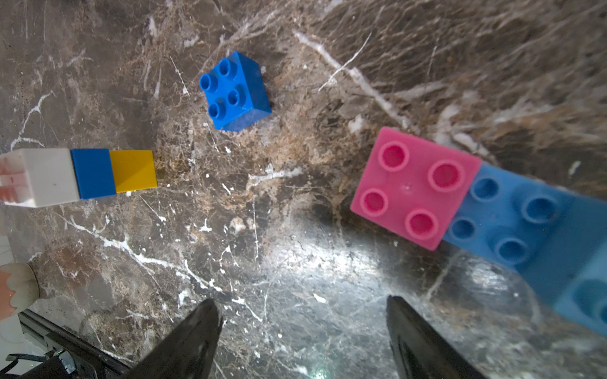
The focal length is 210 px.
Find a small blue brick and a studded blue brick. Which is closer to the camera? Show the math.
Small blue brick: pixel (232, 87), depth ≈ 12.2 cm
Studded blue brick: pixel (511, 211), depth ≈ 7.8 cm
Depths: 7.8 < 12.2
Closer to the camera: studded blue brick
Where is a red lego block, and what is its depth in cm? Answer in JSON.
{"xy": [418, 177], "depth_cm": 7.1}
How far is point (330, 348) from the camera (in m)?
0.143
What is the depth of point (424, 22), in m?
0.096
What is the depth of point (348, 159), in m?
0.120
